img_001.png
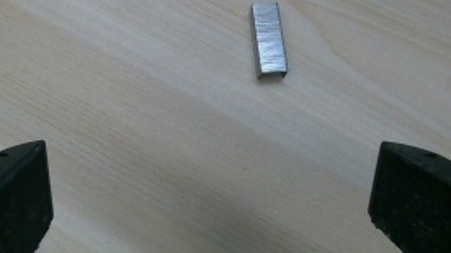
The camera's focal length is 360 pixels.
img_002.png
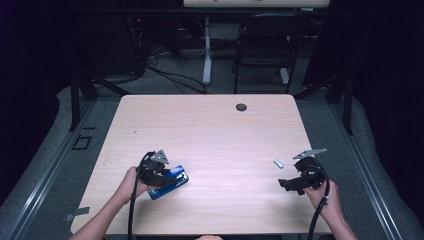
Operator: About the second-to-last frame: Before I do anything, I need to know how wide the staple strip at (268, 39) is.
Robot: 0.5 inches, roughly.
